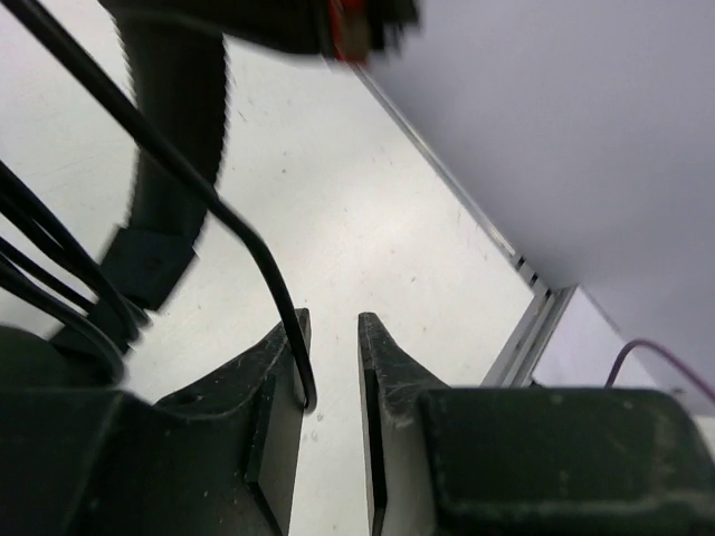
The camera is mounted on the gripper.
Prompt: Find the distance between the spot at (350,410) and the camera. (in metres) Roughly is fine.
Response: 0.38 m

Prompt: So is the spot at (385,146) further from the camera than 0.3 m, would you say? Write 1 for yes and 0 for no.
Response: 1

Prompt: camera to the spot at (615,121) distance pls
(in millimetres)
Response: 478 mm

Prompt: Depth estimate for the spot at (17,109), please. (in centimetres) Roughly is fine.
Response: 33 cm

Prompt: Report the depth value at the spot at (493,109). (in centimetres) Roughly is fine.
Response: 54 cm

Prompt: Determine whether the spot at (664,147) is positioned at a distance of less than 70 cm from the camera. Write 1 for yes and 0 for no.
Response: 1

